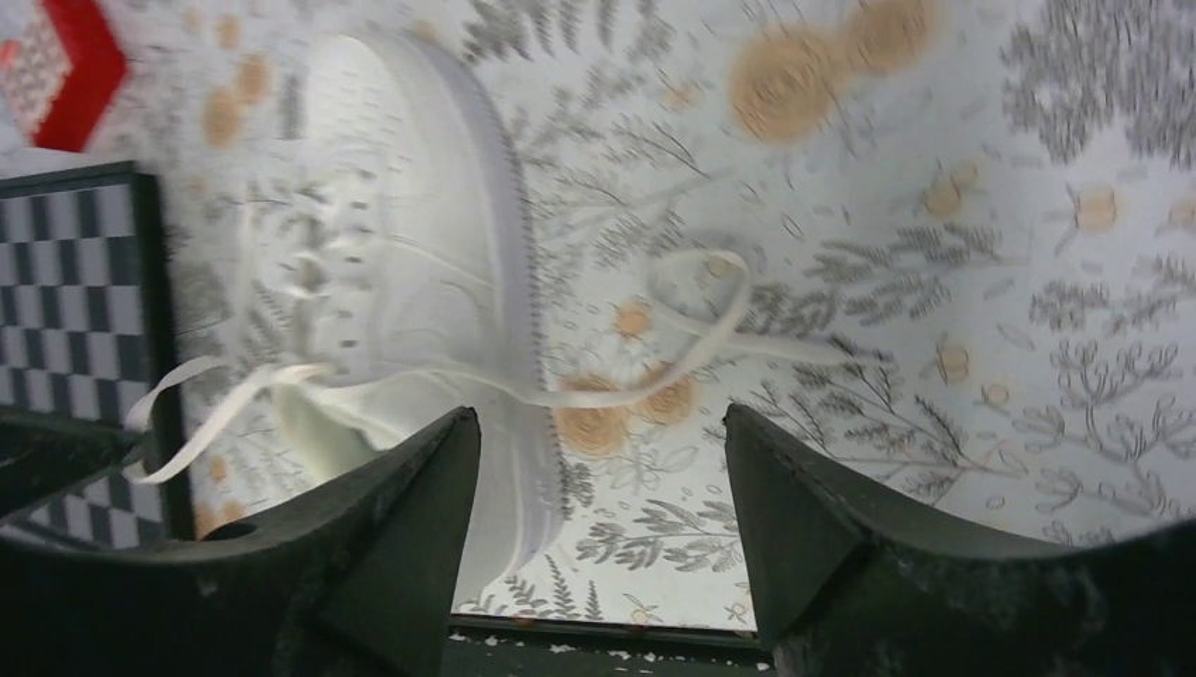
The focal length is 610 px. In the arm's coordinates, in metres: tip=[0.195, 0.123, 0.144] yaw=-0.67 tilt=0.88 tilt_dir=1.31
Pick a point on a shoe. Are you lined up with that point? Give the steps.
Shoe: pixel (401, 271)
Going straight down, the gripper lands at: (737, 360)
Offset right in the image ≈ -0.126 m
Offset up in the image ≈ 0.040 m
Image right, in the arm's axes = (cos(yaw), sin(yaw)) = (cos(-0.67), sin(-0.67)) = (0.784, -0.621)
Image up, in the arm's axes = (-sin(yaw), cos(yaw)) = (0.621, 0.784)
Move = offset right × image right + offset up × image up = -0.126 × (0.784, -0.621) + 0.040 × (0.621, 0.784) = (-0.074, 0.110) m
New position = tip + move = (0.195, 0.123) + (-0.074, 0.110) = (0.121, 0.233) m
Distance to move = √((-0.074)² + 0.110²) = 0.133 m
Lined up (within 0.02 m)? 0.133 ≥ 0.02, so no
